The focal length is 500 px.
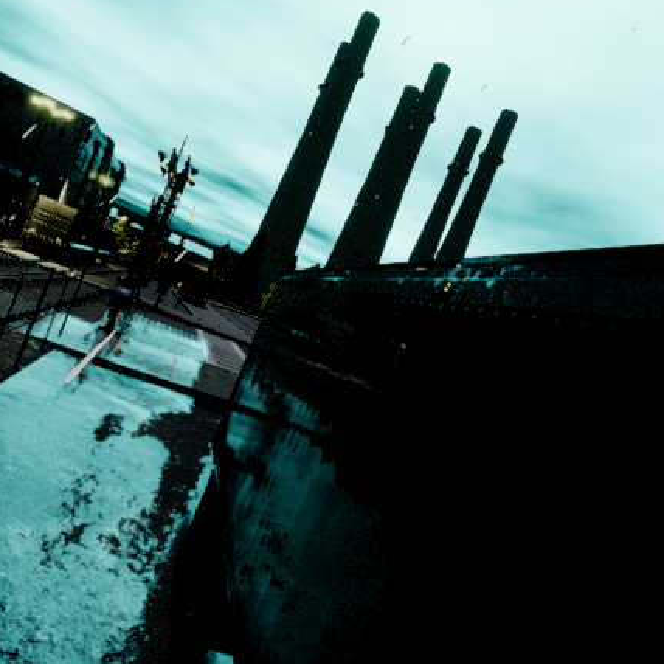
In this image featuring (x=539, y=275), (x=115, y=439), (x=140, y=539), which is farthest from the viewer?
(x=115, y=439)

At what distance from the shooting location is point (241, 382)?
7.26 meters

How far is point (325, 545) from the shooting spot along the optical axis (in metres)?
2.65

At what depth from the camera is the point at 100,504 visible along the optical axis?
6884mm

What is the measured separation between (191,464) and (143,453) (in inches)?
36.8

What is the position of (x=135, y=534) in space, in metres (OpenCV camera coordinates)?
(-2.58, 2.69, 6.49)

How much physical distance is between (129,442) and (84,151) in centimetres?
6864

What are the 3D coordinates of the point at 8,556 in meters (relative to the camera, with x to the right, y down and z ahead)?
(-3.28, 2.29, 5.02)

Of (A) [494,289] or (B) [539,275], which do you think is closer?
(B) [539,275]

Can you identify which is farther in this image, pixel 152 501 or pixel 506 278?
pixel 152 501

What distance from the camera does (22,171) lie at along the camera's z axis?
5293 cm

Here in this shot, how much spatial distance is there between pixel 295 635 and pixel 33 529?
4.50 meters

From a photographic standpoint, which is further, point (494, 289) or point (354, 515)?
point (354, 515)

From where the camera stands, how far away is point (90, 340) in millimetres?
15090

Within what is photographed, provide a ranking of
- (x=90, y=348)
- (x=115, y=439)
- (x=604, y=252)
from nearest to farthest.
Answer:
(x=604, y=252), (x=115, y=439), (x=90, y=348)

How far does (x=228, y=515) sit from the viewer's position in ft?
16.1

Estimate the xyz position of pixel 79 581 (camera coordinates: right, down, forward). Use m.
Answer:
(-2.66, 2.65, 5.20)

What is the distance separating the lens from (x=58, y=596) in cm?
486

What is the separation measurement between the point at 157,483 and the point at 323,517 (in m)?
6.35

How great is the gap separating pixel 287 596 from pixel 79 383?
971 centimetres

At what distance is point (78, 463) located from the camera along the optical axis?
7.80 meters

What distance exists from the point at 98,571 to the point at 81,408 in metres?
4.88

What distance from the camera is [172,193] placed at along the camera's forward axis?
33.8 meters
